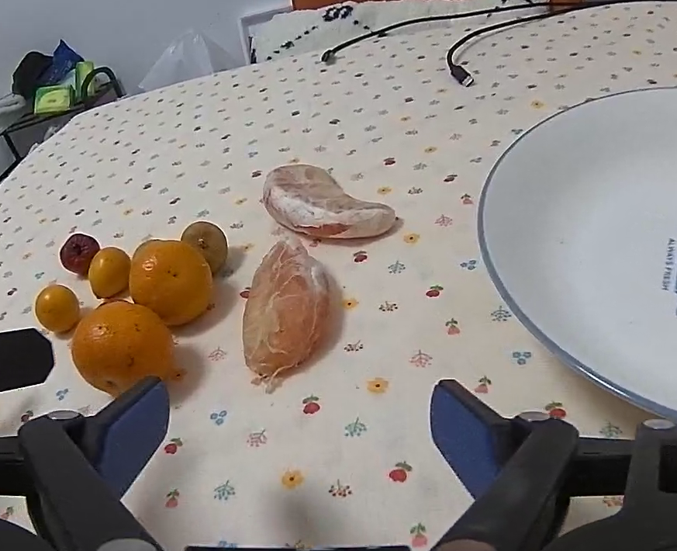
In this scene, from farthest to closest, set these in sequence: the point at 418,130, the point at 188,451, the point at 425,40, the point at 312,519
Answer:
the point at 425,40 → the point at 418,130 → the point at 188,451 → the point at 312,519

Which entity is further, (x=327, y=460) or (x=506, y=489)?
(x=327, y=460)

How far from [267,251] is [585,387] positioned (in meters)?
0.173

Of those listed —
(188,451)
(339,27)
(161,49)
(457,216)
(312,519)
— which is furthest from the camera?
(161,49)

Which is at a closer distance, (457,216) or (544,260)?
(544,260)

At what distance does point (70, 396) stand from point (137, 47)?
1825mm

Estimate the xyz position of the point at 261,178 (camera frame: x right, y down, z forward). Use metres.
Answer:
(-0.048, -0.062, 0.361)

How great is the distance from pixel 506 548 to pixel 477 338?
0.162 meters

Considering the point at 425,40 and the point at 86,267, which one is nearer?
the point at 86,267

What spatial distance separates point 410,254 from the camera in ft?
0.877

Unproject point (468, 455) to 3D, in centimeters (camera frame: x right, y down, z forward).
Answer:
(2.6, 3.5, 10.8)

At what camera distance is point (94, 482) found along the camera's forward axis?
0.070 meters

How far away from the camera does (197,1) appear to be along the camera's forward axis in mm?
1661

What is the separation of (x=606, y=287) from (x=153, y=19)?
1857 mm

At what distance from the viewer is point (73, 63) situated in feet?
5.849

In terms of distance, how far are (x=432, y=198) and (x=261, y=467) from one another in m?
0.166

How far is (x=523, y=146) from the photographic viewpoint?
0.245m

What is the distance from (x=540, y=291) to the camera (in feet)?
0.666

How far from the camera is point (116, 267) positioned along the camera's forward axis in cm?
29.4

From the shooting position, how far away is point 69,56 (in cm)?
174.6

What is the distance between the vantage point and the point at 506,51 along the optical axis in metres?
0.433

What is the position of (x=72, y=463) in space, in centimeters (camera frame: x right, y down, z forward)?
(-3.8, 2.8, 7.4)
